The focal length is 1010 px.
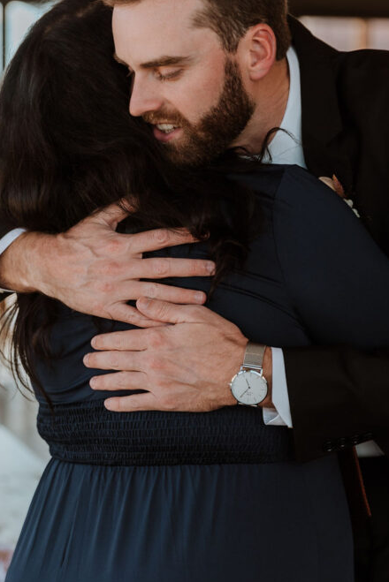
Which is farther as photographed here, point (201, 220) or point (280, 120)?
point (280, 120)

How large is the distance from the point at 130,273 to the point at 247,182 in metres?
0.20

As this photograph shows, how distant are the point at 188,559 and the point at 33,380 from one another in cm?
34

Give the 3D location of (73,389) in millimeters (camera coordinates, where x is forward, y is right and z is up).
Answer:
(1404, -167, -137)

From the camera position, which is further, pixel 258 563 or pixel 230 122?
pixel 230 122

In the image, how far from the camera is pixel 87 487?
1363 mm

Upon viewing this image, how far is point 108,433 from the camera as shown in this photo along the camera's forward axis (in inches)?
53.4

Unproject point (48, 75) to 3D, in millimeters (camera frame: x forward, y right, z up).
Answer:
(1415, -205, 302)

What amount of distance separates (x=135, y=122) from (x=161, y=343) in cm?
32

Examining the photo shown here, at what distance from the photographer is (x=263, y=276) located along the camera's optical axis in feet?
4.35

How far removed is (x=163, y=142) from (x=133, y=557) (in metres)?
0.58

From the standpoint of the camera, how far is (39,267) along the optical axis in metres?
1.47

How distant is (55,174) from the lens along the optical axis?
1414 millimetres

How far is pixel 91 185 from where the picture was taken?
4.61 feet

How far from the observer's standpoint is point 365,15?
10429 millimetres

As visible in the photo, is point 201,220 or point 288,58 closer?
point 201,220

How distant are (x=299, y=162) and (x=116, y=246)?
0.45 m

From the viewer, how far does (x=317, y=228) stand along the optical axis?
131 centimetres

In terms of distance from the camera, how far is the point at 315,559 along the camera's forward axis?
1.35 meters

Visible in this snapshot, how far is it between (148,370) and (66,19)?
0.55 meters

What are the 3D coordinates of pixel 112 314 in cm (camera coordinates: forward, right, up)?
(139, -11, -3)
